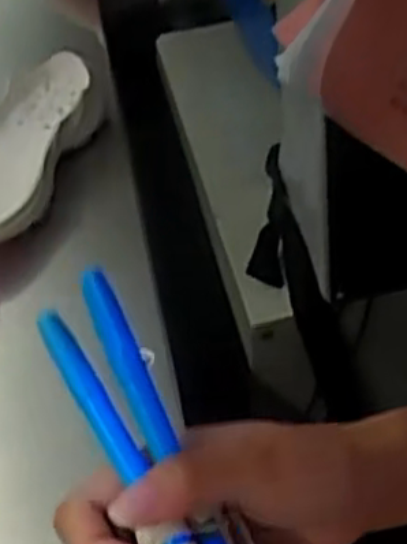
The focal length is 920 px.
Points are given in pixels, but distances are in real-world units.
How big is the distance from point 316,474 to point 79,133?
0.55 metres

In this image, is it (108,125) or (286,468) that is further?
(108,125)

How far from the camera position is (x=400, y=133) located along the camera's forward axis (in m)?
0.55

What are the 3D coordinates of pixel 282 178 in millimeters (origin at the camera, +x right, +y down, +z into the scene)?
(67, -78, 780)

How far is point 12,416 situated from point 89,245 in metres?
0.22

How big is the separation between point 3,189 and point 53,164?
1.84 inches

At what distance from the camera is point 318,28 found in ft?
1.72

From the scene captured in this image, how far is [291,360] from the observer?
729 mm

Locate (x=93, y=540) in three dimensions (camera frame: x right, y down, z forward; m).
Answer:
(-0.035, 0.087, 0.293)

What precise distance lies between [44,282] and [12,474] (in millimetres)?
198

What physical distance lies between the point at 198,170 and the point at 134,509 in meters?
0.59

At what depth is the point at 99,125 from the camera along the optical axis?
0.83m

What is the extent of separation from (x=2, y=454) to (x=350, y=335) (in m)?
0.29

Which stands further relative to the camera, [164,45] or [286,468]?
[164,45]

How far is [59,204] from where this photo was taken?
0.77 metres

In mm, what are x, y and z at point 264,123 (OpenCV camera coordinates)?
(56, -132, 842)

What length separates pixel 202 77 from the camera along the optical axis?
0.98 meters

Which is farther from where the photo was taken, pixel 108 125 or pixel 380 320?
pixel 108 125

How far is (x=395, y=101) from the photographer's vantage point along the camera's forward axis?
0.54m

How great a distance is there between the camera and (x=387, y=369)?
74.6 cm

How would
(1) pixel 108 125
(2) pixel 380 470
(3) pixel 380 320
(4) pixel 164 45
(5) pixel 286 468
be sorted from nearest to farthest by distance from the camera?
(5) pixel 286 468
(2) pixel 380 470
(3) pixel 380 320
(1) pixel 108 125
(4) pixel 164 45

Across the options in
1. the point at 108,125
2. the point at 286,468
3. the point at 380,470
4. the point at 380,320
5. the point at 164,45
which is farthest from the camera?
the point at 164,45

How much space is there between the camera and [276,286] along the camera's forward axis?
2.430 feet
